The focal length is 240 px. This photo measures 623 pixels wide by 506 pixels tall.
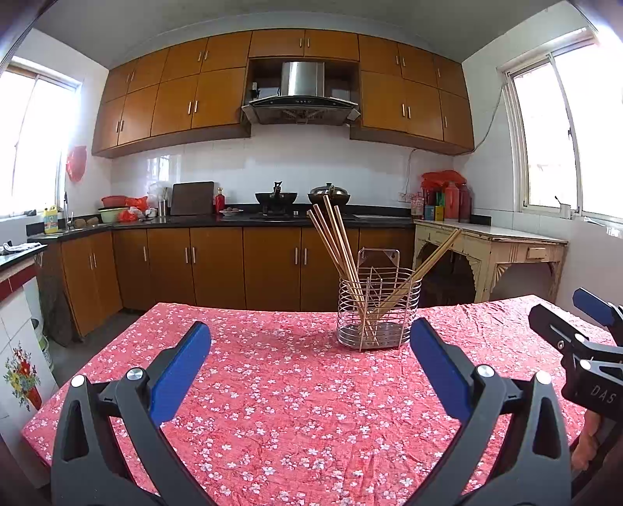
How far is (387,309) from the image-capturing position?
1.303 ft

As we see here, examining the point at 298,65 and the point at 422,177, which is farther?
the point at 422,177

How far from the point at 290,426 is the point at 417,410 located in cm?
16.0

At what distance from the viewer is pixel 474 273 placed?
0.866m

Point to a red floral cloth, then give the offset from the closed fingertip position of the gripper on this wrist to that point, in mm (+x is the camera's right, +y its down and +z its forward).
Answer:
(288, 393), offset (-29, 152, 148)

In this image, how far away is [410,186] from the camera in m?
2.024

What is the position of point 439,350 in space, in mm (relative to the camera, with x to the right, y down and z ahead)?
(50, 38, 79)

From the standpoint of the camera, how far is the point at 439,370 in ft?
0.249

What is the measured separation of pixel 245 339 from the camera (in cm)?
40.8

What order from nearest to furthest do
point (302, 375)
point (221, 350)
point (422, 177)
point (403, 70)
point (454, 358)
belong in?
point (454, 358), point (302, 375), point (221, 350), point (403, 70), point (422, 177)

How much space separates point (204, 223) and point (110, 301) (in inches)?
40.25

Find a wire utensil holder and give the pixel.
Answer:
(379, 308)

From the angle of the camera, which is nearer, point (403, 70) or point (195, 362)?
point (195, 362)

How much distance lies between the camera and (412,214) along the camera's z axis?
2.009m

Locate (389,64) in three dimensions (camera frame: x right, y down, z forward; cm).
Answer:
(64.4, -155.5, 144.4)

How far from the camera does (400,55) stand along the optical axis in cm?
142.4

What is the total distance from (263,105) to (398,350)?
1.664 metres

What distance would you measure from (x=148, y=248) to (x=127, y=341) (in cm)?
138.2

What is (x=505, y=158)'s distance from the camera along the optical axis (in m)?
1.283
